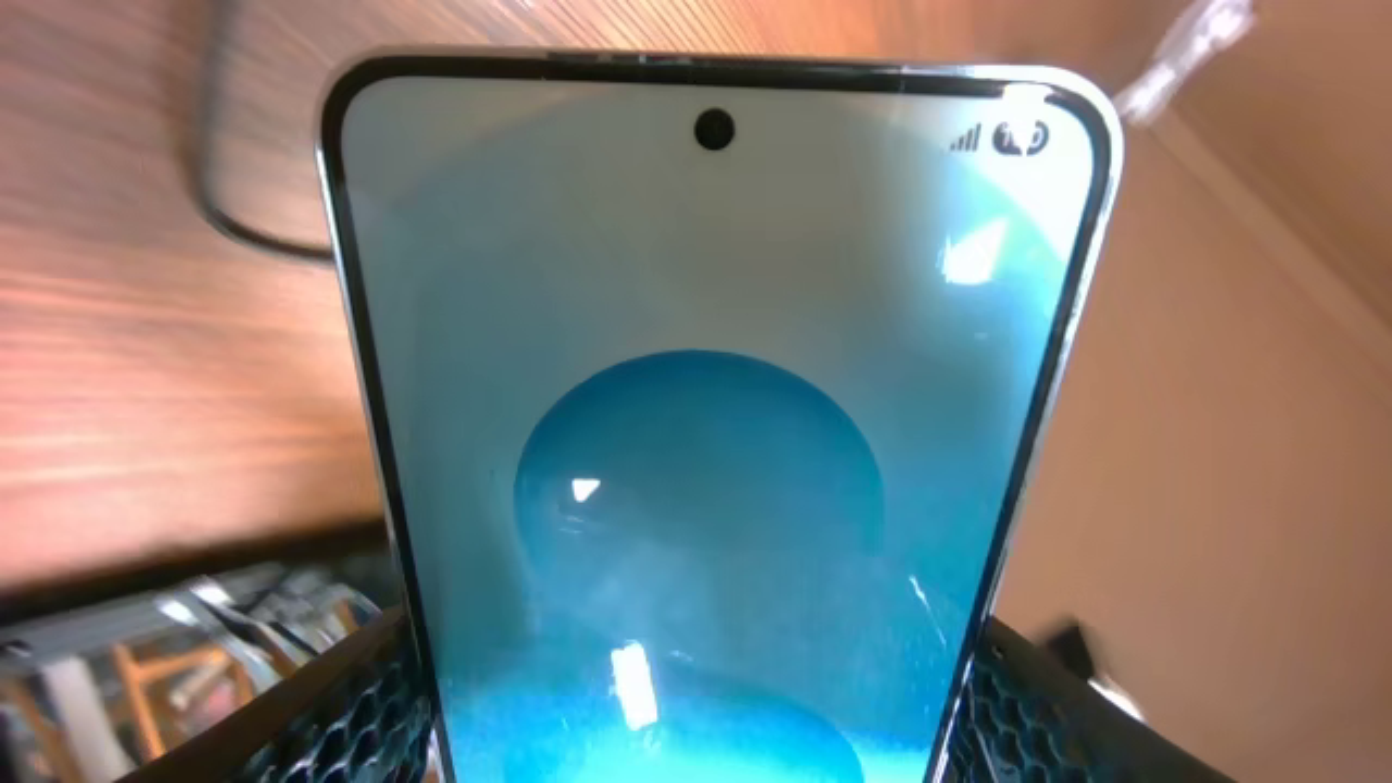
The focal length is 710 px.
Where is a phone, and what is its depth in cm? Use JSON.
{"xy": [712, 270], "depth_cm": 6.4}
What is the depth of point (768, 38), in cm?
28.4
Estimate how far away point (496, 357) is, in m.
0.068
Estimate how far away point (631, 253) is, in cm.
6.4
